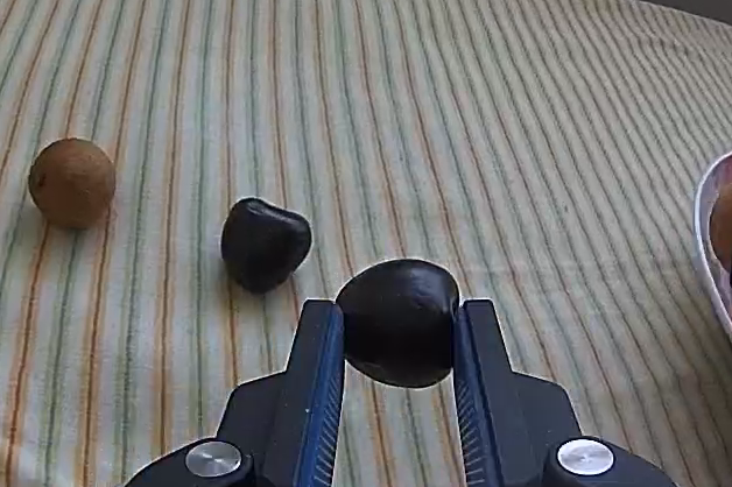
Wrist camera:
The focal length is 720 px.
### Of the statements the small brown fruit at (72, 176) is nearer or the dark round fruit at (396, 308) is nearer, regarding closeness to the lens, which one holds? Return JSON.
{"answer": "the dark round fruit is nearer"}

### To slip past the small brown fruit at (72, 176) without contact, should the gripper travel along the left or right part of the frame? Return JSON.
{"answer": "right"}

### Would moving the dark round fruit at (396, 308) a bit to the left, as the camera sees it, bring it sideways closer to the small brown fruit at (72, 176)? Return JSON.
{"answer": "yes"}

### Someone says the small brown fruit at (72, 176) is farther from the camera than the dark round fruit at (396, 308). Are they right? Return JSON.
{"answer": "yes"}

